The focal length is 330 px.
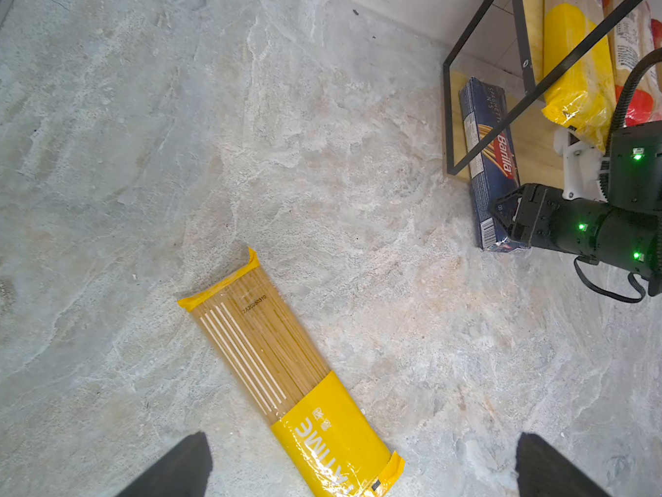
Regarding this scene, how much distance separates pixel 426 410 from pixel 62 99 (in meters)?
0.510

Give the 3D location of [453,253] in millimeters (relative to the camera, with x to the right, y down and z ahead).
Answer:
(180, 7, 462)

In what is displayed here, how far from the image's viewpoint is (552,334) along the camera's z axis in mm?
471

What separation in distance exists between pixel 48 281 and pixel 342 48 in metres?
0.456

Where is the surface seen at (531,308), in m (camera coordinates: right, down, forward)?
(0.313, 0.087, 0.475)

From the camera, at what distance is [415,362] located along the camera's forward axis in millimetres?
397

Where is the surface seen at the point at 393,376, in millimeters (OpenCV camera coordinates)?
(77, 144, 384)

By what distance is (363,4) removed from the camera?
1.841 feet

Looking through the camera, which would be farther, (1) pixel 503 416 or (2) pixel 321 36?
(2) pixel 321 36

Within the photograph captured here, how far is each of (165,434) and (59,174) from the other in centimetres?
25.7

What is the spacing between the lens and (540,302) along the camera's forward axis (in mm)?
482

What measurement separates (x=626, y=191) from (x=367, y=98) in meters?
0.353

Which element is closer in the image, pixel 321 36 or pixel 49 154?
pixel 49 154

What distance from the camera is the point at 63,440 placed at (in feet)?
0.968

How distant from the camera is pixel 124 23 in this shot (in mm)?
419

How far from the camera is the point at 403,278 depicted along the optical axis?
42.6 cm

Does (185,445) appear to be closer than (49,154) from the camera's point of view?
Yes

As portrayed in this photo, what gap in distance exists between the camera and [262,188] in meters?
0.407

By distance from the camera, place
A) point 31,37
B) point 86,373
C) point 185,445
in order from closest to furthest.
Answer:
point 185,445, point 86,373, point 31,37

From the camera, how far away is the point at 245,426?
1.085 feet

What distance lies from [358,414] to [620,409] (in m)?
0.456

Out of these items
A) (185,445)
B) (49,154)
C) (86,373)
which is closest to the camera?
(185,445)

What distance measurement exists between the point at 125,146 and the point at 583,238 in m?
0.489
